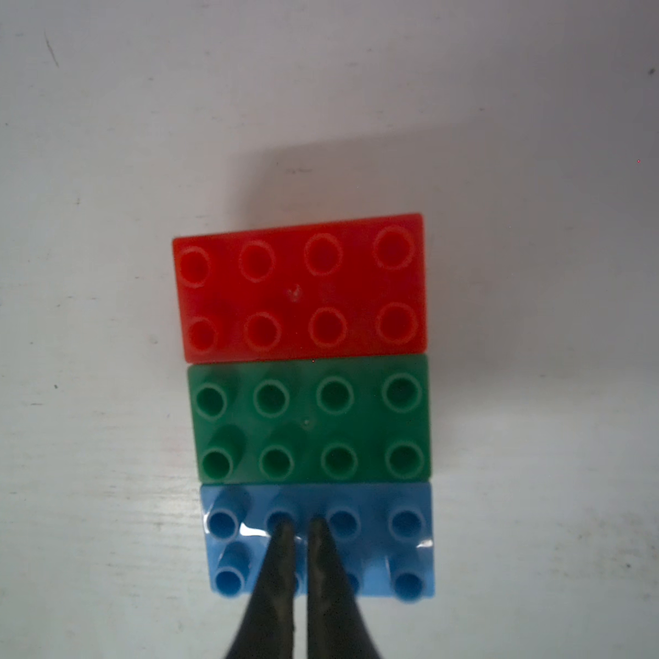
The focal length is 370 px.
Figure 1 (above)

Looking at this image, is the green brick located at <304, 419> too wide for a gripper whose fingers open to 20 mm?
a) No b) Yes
b)
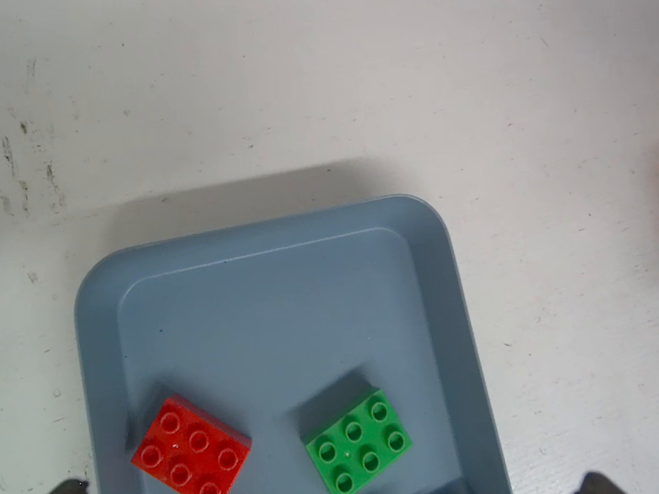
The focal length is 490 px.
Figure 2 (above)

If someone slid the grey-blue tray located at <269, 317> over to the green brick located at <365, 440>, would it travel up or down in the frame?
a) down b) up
a)
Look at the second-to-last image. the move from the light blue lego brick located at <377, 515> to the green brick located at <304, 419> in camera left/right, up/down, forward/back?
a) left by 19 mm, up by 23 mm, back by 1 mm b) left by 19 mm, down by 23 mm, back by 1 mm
a)
